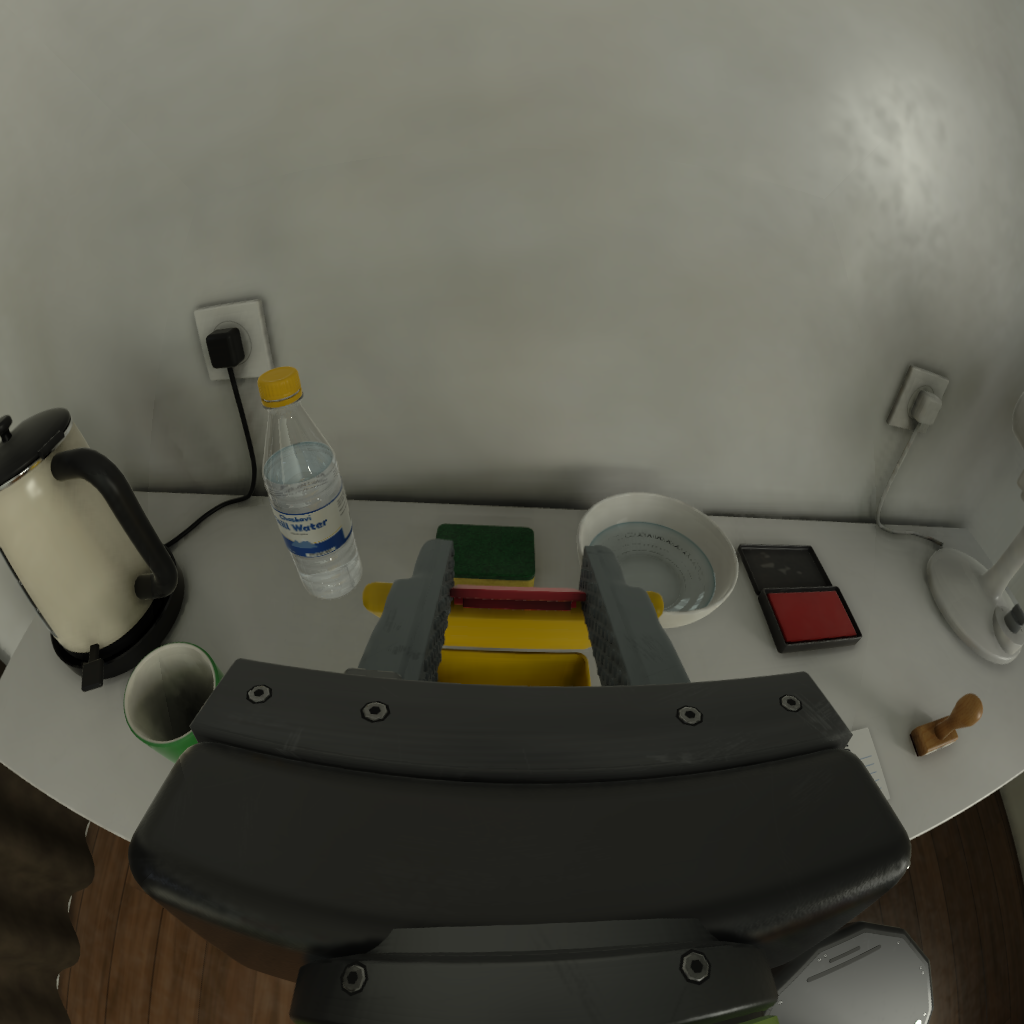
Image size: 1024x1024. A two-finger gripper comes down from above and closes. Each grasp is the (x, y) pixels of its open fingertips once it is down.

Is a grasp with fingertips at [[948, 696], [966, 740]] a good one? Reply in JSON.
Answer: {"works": true}

